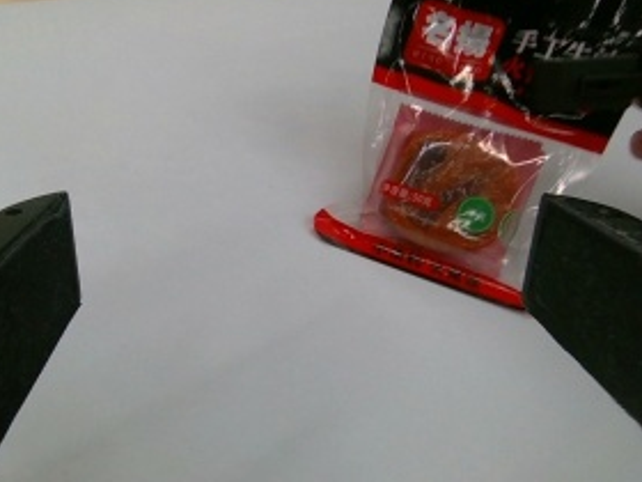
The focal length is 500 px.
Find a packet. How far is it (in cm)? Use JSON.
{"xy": [466, 154], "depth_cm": 24.1}
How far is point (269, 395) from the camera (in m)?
0.187
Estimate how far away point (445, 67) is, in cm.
23.8
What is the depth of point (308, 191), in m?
0.273
